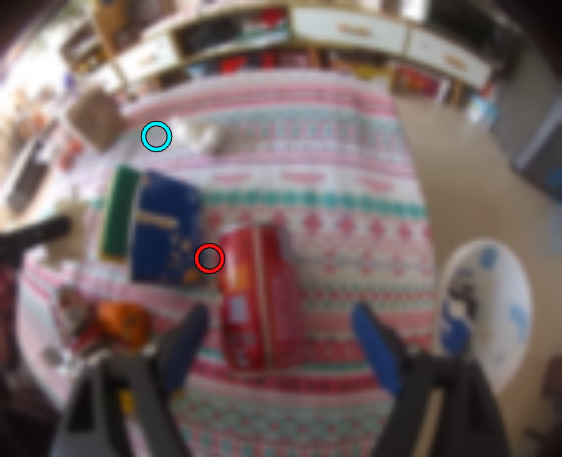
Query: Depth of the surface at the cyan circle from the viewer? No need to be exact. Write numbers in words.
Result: Twenty-four centimetres
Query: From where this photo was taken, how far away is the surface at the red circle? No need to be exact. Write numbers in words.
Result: Seventeen centimetres
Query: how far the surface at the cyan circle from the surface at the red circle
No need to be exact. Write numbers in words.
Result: Twenty-one centimetres
